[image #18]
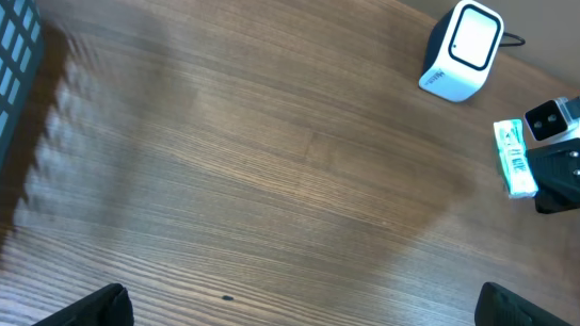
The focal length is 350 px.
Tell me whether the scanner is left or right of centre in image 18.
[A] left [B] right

[B]

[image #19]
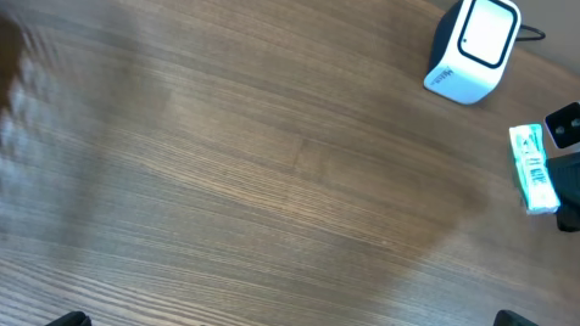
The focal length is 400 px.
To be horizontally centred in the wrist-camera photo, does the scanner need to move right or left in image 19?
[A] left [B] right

[A]

